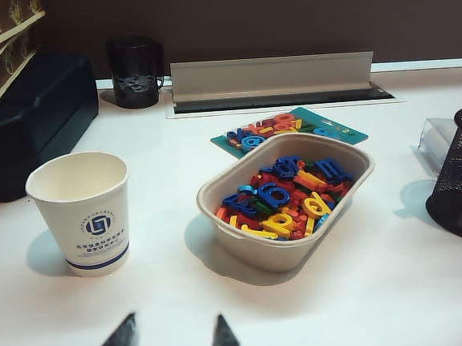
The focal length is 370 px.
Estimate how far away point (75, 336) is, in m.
0.262
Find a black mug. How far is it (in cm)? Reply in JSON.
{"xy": [136, 59], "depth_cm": 57.9}
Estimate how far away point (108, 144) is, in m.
0.511
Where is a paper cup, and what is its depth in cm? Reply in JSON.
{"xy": [77, 190], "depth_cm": 31.8}
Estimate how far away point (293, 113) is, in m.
0.574
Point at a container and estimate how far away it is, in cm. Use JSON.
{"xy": [266, 254], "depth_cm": 28.4}
